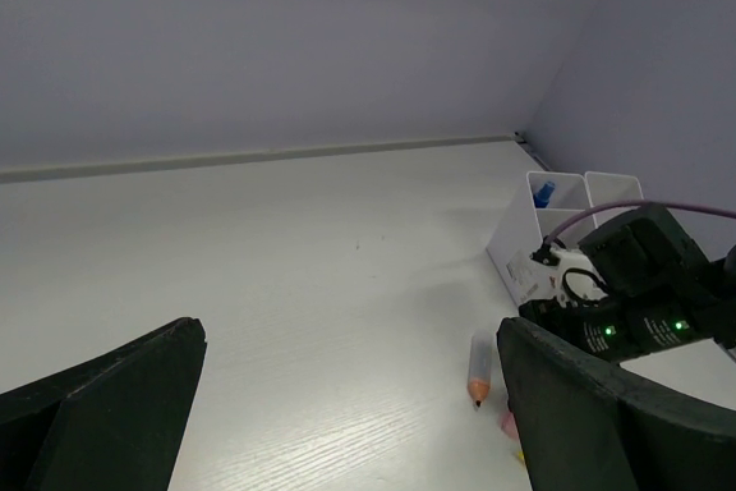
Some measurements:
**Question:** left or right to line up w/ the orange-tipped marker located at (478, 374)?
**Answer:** right

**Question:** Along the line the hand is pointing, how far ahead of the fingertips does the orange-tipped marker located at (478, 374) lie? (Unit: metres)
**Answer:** roughly 0.183 m

